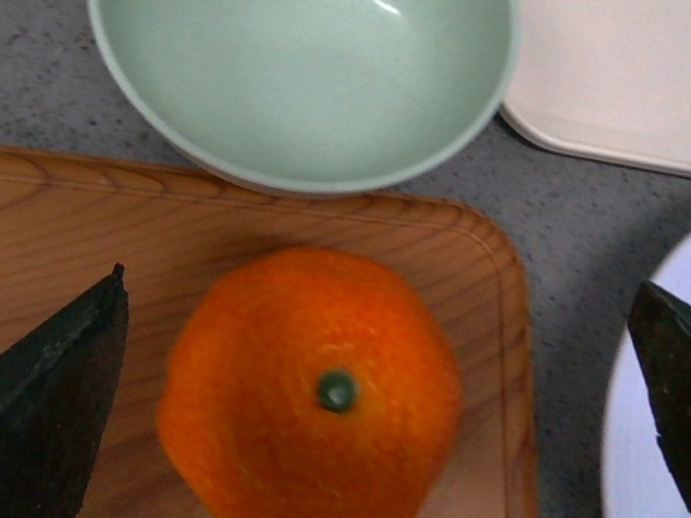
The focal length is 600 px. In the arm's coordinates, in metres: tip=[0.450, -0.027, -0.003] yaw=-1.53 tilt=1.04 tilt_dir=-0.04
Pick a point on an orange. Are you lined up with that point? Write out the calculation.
Orange: pixel (310, 407)
Spot straight below the gripper: (344, 344)
Error right in the image ~ -0.007 m
Error up in the image ~ -0.013 m
Image right, in the arm's axes = (cos(yaw), sin(yaw)) = (cos(-1.53), sin(-1.53)) = (0.041, -0.999)
Image up, in the arm's axes = (-sin(yaw), cos(yaw)) = (0.999, 0.041)
Move = error right * image right + error up * image up = -0.007 * (0.041, -0.999) + (-0.013) * (0.999, 0.041) = (-0.013, 0.006) m
Goal = tip + move = (0.450, -0.027) + (-0.013, 0.006) = (0.437, -0.021) m
Distance to move = sqrt((-0.013)**2 + 0.006**2) = 0.014 m
Lined up (within 0.02 m)? 0.014 < 0.02, so yes
